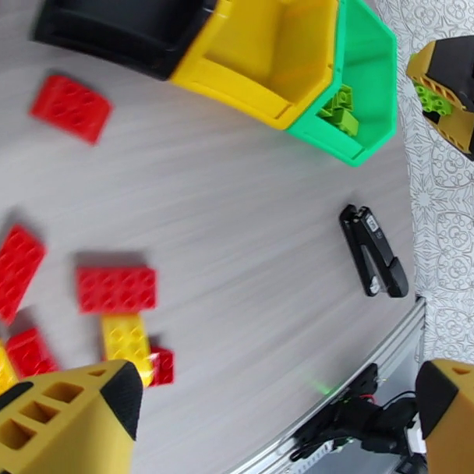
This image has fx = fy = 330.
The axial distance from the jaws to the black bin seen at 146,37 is 167 mm.
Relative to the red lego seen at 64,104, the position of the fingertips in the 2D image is lower.
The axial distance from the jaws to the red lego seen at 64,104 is 138 mm.
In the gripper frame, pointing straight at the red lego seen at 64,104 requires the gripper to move up.
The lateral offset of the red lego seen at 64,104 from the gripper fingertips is 140 mm left.
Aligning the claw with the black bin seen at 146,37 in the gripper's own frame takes 85 mm left and 118 mm up.
